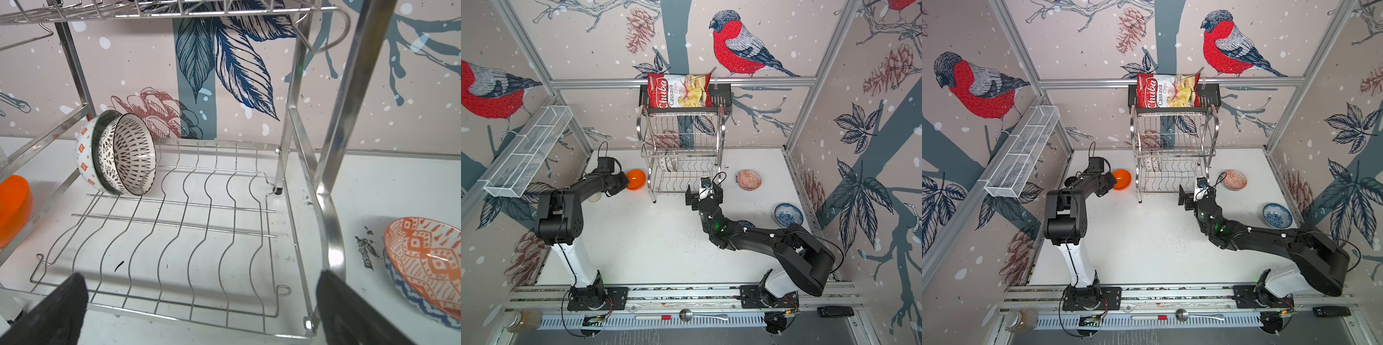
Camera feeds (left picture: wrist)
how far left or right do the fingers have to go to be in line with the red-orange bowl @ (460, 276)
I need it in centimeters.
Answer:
right 29.8 centimeters
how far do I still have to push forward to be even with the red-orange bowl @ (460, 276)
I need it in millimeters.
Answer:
112 millimeters
